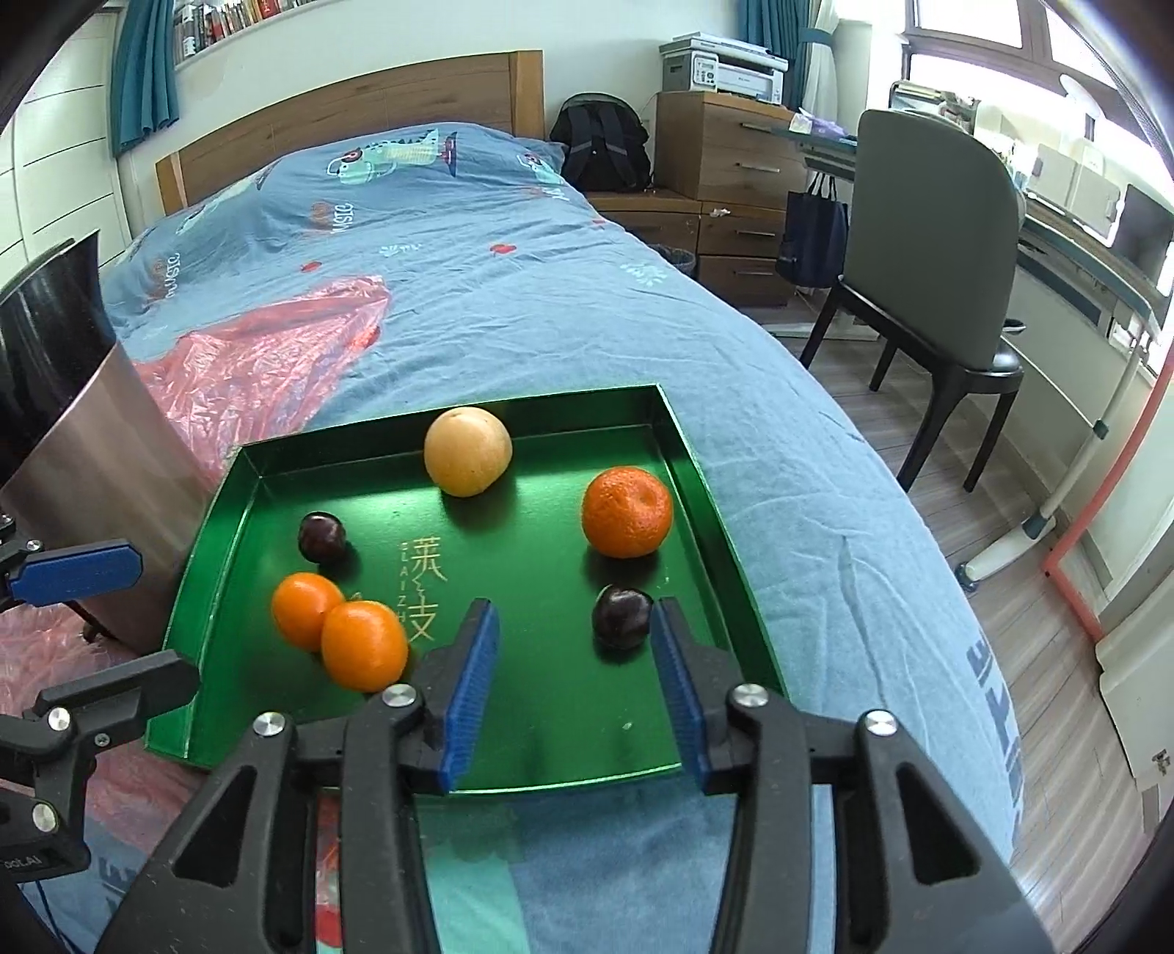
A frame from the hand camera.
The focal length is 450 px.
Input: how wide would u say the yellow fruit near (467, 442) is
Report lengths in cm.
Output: 5.1 cm
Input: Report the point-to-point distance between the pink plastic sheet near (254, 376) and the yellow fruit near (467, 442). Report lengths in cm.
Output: 29.9 cm
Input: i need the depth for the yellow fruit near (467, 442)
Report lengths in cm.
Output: 24.0 cm
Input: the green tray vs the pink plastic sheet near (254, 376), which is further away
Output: the pink plastic sheet
